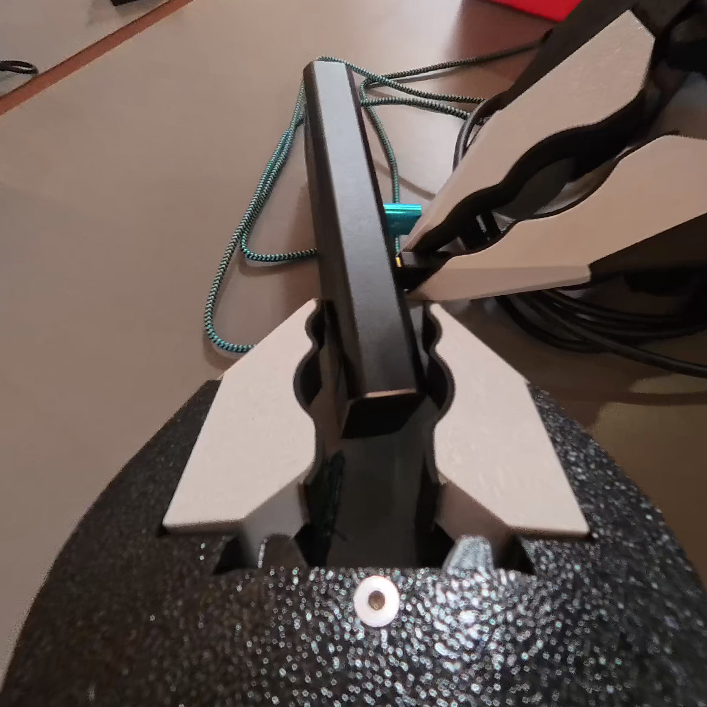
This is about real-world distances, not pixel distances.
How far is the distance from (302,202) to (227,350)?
96 millimetres

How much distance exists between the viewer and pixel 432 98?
23.6 centimetres

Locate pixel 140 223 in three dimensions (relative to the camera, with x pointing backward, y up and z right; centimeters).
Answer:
(-21.5, 7.4, -12.0)

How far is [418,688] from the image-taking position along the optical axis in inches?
1.71

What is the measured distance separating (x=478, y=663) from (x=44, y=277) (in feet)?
0.82

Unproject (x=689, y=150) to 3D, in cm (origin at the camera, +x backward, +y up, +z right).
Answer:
(-9.3, 5.4, 9.0)

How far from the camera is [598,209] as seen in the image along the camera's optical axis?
0.10m

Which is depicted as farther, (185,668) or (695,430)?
(695,430)

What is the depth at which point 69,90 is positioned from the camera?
27.6 centimetres

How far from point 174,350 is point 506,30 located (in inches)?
12.69

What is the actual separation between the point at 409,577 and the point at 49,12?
506 mm

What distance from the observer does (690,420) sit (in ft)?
0.47

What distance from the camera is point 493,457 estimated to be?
7.4 centimetres

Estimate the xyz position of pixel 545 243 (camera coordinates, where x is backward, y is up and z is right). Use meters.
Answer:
(-0.113, 0.035, 0.060)

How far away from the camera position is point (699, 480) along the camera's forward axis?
0.14m

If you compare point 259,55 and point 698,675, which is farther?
point 259,55

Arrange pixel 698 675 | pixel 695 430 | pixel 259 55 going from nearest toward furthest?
1. pixel 698 675
2. pixel 695 430
3. pixel 259 55

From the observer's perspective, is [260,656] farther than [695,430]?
No

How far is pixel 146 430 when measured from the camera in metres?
0.16

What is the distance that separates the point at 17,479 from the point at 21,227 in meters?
0.15

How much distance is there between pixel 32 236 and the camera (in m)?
0.22

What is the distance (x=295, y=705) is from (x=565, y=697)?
0.03 m

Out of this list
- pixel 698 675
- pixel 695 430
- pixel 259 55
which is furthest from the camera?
pixel 259 55
